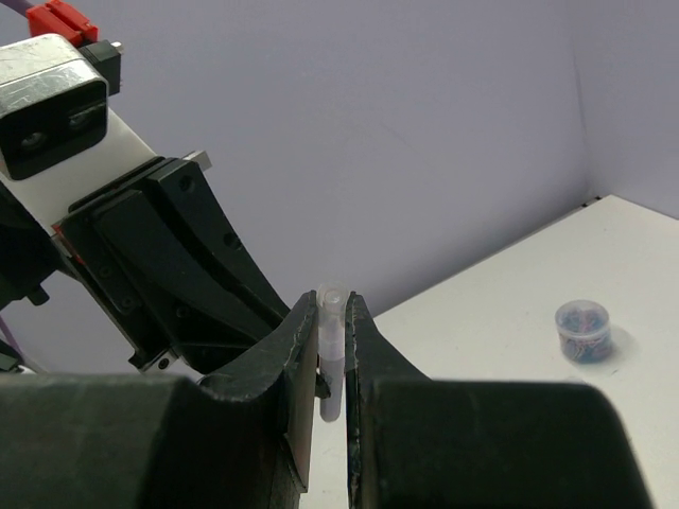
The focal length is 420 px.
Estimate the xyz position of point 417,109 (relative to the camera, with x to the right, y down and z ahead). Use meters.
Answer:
(0.107, -0.223, 0.649)

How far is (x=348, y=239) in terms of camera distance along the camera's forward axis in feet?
2.335

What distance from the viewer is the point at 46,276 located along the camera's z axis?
0.878 feet

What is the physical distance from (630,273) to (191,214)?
0.626 metres

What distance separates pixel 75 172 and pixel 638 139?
743 mm

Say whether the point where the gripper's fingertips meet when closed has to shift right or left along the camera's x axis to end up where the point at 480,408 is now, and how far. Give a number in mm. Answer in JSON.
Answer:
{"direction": "right", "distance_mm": 16}

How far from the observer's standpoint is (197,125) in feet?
1.901

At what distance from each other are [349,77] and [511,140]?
0.305m

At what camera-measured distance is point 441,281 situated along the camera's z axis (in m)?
0.750

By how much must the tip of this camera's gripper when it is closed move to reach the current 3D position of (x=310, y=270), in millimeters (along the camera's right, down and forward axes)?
(-61, 13, 570)

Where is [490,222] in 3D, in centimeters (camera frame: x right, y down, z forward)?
(26.2, -5.6, 77.0)

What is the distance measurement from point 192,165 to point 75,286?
22.65 inches

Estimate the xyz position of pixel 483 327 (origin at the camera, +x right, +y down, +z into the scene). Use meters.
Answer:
(0.201, 0.112, 0.622)

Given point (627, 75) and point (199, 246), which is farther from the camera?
point (627, 75)

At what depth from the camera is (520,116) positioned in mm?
697

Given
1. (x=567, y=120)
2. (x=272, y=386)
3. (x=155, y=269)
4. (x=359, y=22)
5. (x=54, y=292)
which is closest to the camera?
(x=272, y=386)

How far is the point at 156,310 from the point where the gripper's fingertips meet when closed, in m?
0.095

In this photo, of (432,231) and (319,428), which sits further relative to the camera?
(432,231)

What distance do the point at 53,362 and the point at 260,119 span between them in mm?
524

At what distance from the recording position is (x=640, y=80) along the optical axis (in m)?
0.587

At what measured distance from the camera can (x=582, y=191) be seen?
0.795m

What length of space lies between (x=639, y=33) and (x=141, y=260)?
68.2cm

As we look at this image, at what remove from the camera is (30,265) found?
0.257 metres

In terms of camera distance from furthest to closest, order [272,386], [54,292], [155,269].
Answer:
[54,292]
[155,269]
[272,386]

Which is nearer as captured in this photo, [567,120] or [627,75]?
[627,75]

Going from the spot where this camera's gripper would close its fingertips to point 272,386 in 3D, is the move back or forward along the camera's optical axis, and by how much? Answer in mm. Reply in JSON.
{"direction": "back", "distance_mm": 79}

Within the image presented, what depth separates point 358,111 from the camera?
628 mm
